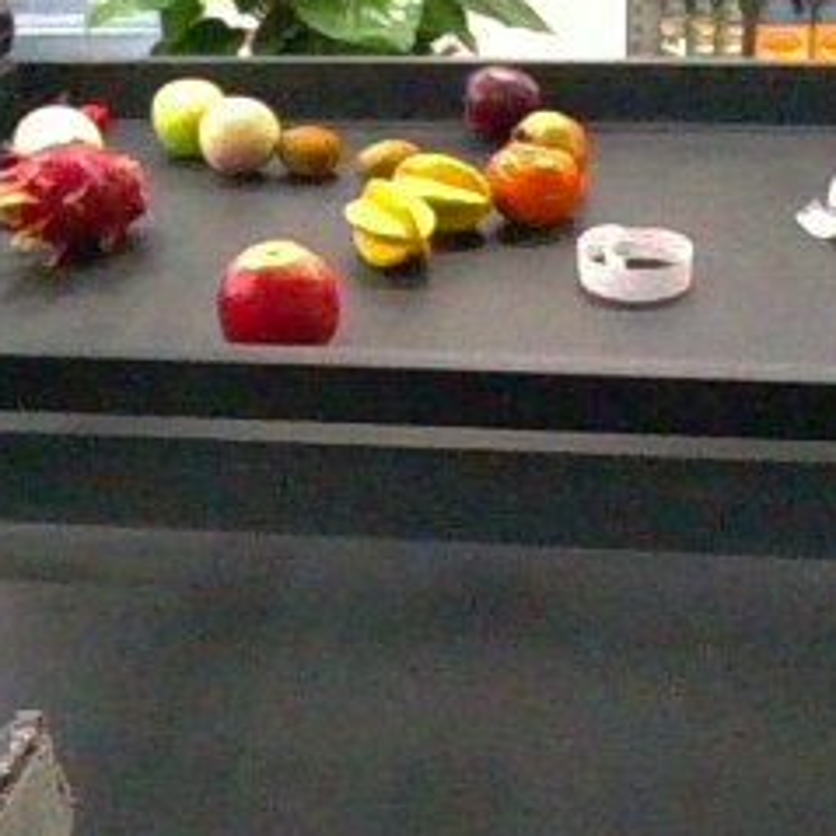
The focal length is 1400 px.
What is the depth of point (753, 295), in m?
1.173
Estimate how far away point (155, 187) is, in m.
1.406
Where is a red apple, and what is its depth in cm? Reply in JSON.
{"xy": [274, 295], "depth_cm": 107.1}
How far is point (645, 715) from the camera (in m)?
0.735
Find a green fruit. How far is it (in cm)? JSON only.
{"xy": [190, 96], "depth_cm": 147.9}
